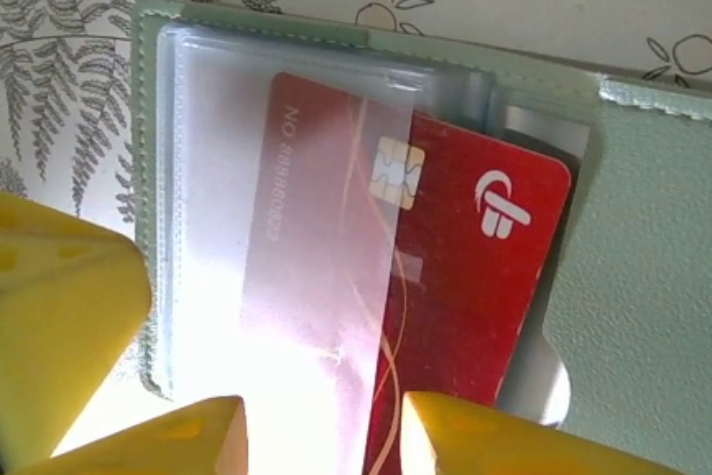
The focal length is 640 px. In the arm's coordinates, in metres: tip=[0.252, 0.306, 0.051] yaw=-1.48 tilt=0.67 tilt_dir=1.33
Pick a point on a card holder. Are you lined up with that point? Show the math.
Card holder: pixel (686, 311)
Spot straight below the gripper: (412, 351)
Gap right in the picture ≈ 0.040 m
Gap up in the picture ≈ 0.013 m
Picture right, in the arm's axes = (cos(yaw), sin(yaw)) = (cos(-1.48), sin(-1.48)) = (0.091, -0.996)
Picture up, in the arm's axes = (-sin(yaw), cos(yaw)) = (0.996, 0.091)
Move = gap right · picture right + gap up · picture up = 0.040 · (0.091, -0.996) + 0.013 · (0.996, 0.091) = (0.017, -0.039) m
Goal = tip + move = (0.252, 0.306) + (0.017, -0.039) = (0.269, 0.267) m
Distance to move = √(0.017² + (-0.039)²) = 0.043 m
Lined up (within 0.02 m)? 0.043 ≥ 0.02, so no
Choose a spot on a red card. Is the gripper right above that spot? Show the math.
Red card: pixel (485, 198)
Spot straight below the gripper: (412, 351)
Gap right in the picture ≈ 0.012 m
Gap up in the picture ≈ 0.030 m
Picture right, in the arm's axes = (cos(yaw), sin(yaw)) = (cos(-1.48), sin(-1.48)) = (0.091, -0.996)
Picture up, in the arm's axes = (-sin(yaw), cos(yaw)) = (0.996, 0.091)
Move = gap right · picture right + gap up · picture up = 0.012 · (0.091, -0.996) + 0.030 · (0.996, 0.091) = (0.031, -0.009) m
Goal = tip + move = (0.252, 0.306) + (0.031, -0.009) = (0.283, 0.297) m
Distance to move = √(0.031² + (-0.009)²) = 0.032 m
Lined up (within 0.02 m)? 0.032 ≥ 0.02, so no
